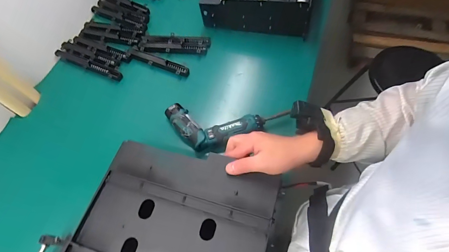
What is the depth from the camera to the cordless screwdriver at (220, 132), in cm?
60.6
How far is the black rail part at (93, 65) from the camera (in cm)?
71.5
